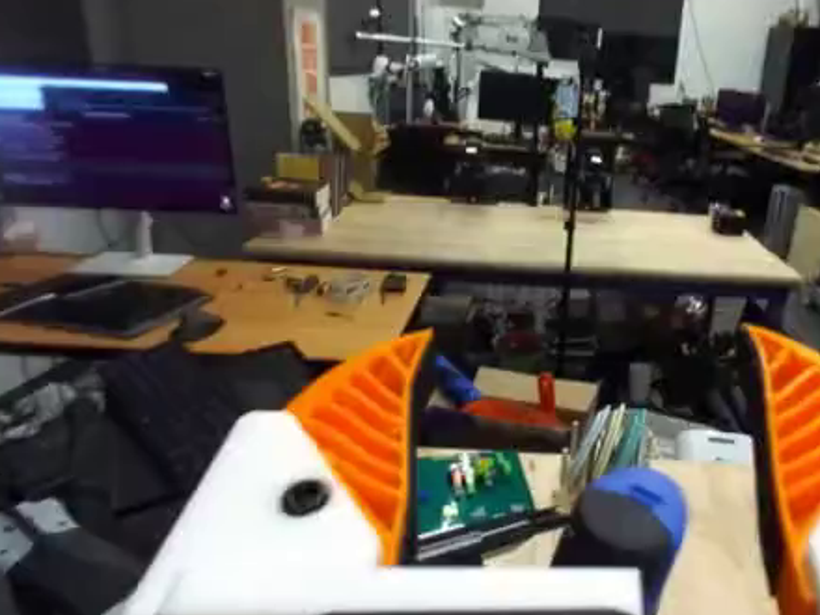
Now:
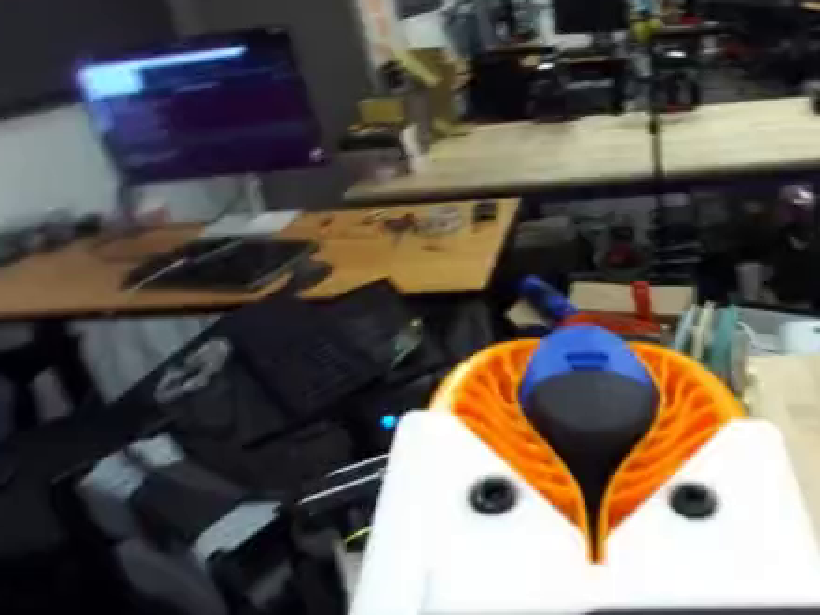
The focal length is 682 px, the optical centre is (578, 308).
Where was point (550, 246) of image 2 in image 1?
[450, 324]
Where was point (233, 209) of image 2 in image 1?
[116, 246]
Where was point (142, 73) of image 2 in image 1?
[47, 91]
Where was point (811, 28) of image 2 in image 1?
[714, 154]
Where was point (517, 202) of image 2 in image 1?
[427, 278]
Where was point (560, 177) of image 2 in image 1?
[471, 259]
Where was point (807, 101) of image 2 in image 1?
[707, 220]
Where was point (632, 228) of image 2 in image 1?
[532, 316]
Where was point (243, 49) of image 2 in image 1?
[169, 86]
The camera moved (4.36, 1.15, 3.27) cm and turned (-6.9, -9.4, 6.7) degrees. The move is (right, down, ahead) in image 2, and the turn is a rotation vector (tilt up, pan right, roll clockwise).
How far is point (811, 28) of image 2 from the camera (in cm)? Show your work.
In image 1: (714, 154)
Lens distortion: small
With the camera's turn undone = (714, 154) rotated by (6.9, 9.4, -6.7) degrees = (817, 32)
Parallax in x = 817 - 811 = 6 px, too small to triangulate
Depth ≈ 563.6 cm
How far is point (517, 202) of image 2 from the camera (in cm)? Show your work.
In image 1: (427, 278)
Lens distortion: small
With the camera's turn undone = (427, 278) rotated by (6.9, 9.4, -6.7) degrees = (533, 208)
Parallax in x = 533 - 517 = 16 px
Pixels from centre = 533 - 578 = -45 px
Depth = (focal length * move right - pixels from centre * move ahead) / parallax = (682 * 4.36 - (-45) * 3.27) / 16 = (2973.52 - (-147.15)) / 16 = 3120.67 / 16 = 195.0 cm
